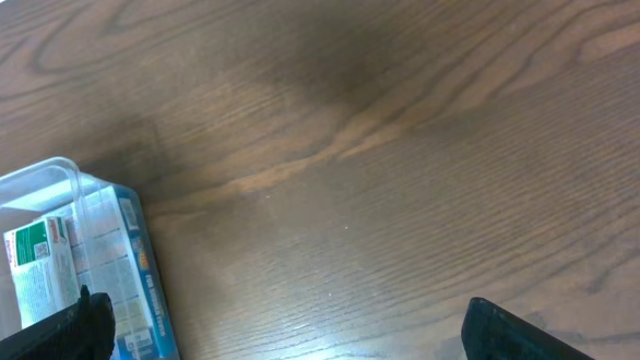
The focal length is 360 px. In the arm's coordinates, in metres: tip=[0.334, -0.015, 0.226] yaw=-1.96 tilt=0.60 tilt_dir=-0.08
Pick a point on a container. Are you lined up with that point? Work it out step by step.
Container: pixel (0, 206)
Going straight down, the gripper lands at: (340, 268)
Error right in the image ≈ -0.304 m
Error up in the image ≈ 0.055 m
Image right, in the arm's axes = (cos(yaw), sin(yaw)) = (cos(-1.96), sin(-1.96)) = (-0.379, -0.925)
Image up, in the arm's axes = (-sin(yaw), cos(yaw)) = (0.925, -0.379)
Move = error right × image right + error up × image up = -0.304 × (-0.379, -0.925) + 0.055 × (0.925, -0.379) = (0.166, 0.260) m
New position = tip + move = (0.334, -0.015) + (0.166, 0.260) = (0.500, 0.245) m
Length of the move = √(0.166² + 0.260²) = 0.308 m
Lined up (within 0.02 m)? 0.308 ≥ 0.02, so no
